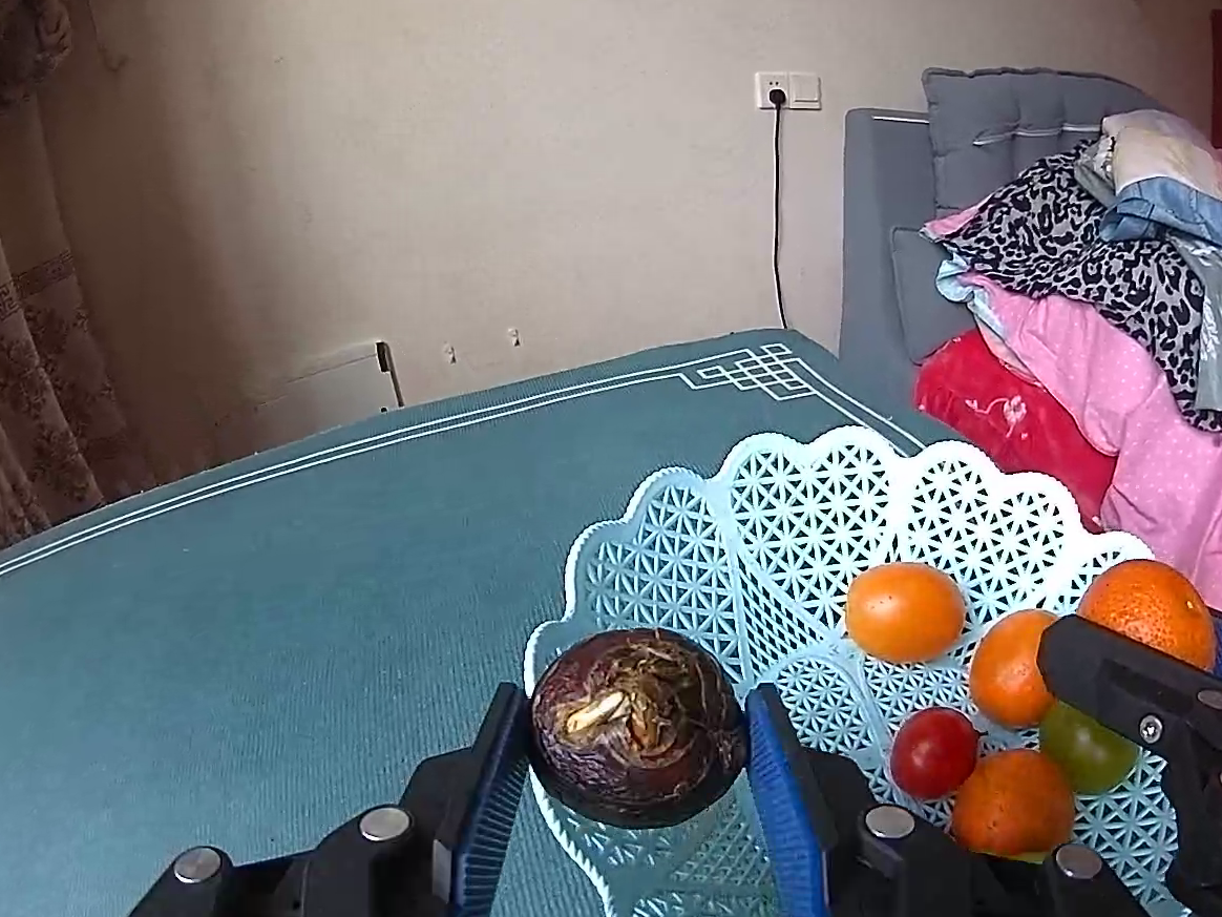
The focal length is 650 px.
To line the green tomato at column 1097, row 759 up horizontally with the dark purple-brown round fruit at column 641, row 741 in the image, which way should it not slide, right or left?
Options: right | left
right

If the wrist rolled 180 degrees so the camera is upside down, would the dark purple-brown round fruit at column 641, row 741 show up to the right or left of the green tomato at column 1097, row 759?
Options: right | left
right

